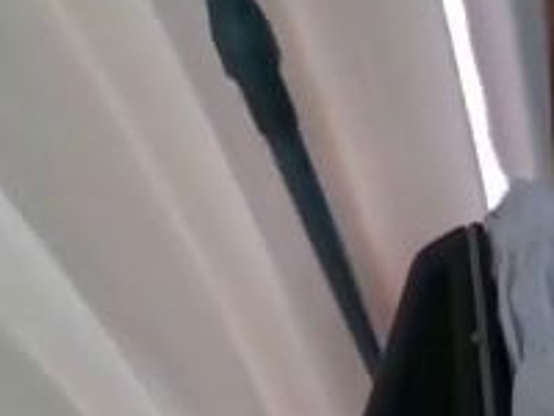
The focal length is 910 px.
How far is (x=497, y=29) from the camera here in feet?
2.36

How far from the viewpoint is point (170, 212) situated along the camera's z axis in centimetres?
83.0

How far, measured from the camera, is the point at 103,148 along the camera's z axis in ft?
2.49

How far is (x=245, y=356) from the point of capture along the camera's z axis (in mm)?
1014

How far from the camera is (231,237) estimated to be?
0.85m

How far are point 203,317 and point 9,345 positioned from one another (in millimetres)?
181

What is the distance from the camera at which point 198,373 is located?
3.207 ft

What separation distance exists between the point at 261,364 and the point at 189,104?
15.46 inches

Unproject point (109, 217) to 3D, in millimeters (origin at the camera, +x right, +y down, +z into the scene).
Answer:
(-137, 9, 807)

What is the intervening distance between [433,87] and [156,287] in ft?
1.08

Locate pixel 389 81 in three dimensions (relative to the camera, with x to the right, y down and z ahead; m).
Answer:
(0.091, -0.100, 0.727)

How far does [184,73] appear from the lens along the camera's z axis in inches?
27.97

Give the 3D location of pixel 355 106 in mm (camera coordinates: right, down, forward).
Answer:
(66, -82, 744)

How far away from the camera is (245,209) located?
0.82 meters

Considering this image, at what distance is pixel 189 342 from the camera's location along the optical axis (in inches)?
37.29

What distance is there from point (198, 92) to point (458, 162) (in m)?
0.23
